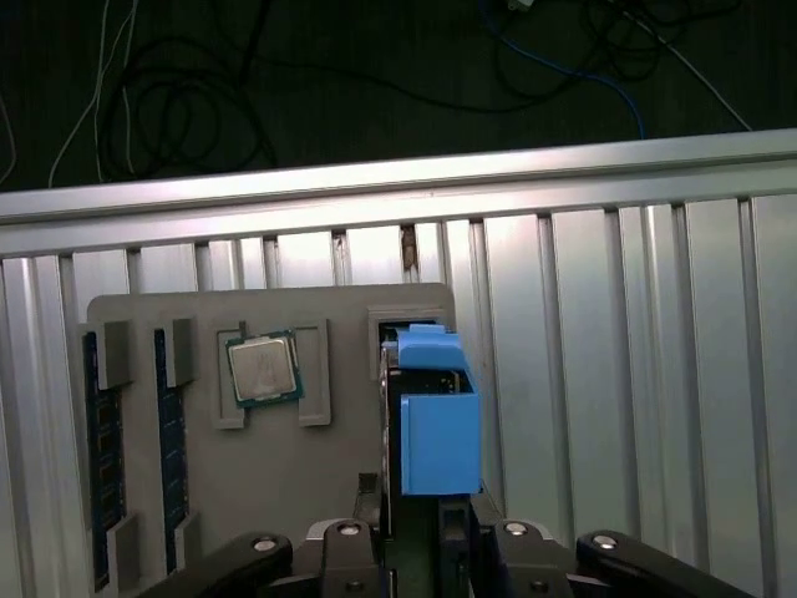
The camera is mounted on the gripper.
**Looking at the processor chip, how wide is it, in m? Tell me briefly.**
0.036 metres

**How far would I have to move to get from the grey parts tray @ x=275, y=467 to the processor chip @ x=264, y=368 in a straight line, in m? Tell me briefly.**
Roughly 0.060 metres.

